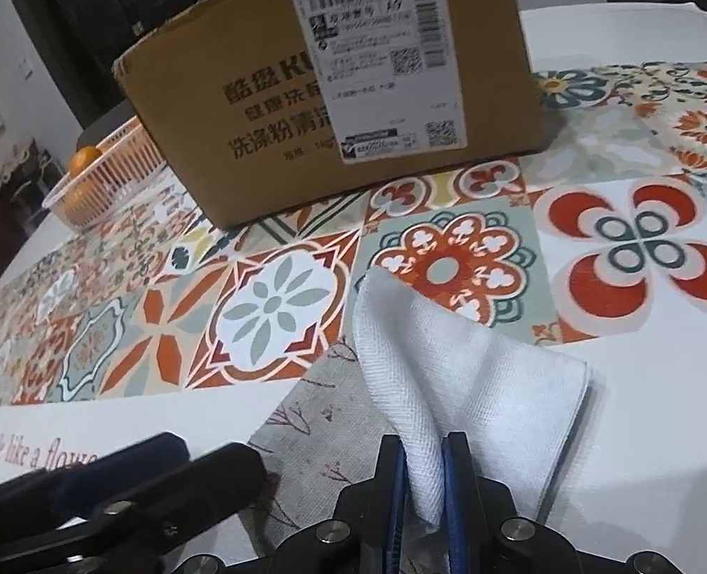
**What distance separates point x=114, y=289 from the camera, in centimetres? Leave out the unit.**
34.1

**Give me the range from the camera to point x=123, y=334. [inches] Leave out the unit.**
10.9

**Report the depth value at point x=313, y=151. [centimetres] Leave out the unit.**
25.1

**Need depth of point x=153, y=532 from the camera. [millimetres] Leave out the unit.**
79

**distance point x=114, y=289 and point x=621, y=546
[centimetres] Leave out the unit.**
38.7

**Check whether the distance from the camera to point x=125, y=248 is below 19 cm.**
No

